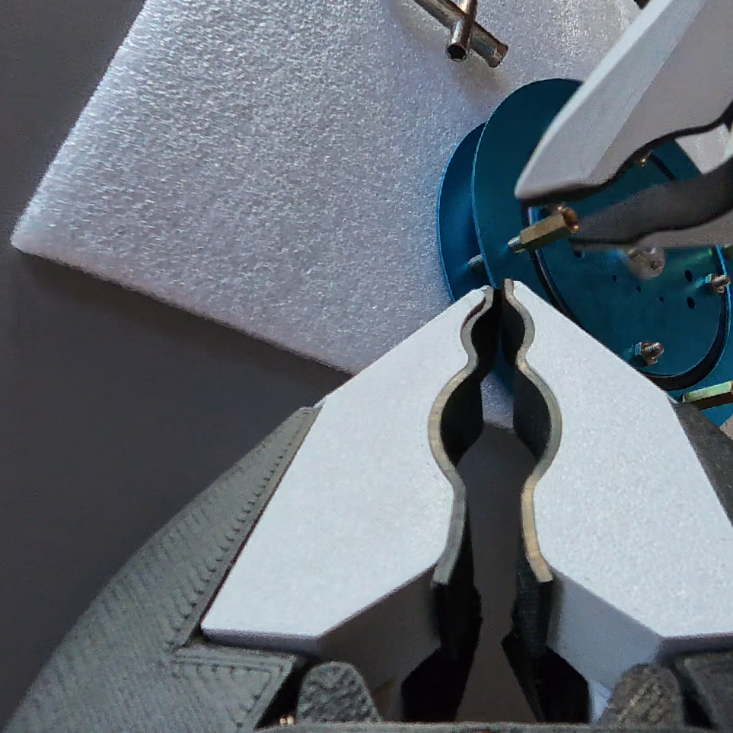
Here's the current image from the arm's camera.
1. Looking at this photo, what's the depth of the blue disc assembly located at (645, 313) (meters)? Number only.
0.169
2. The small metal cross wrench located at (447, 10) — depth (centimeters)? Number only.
19.2
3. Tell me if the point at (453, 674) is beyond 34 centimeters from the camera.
No
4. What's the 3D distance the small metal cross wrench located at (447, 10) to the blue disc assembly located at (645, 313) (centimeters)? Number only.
11.6
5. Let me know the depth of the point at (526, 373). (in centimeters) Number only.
10.0
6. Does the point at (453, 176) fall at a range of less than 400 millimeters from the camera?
Yes
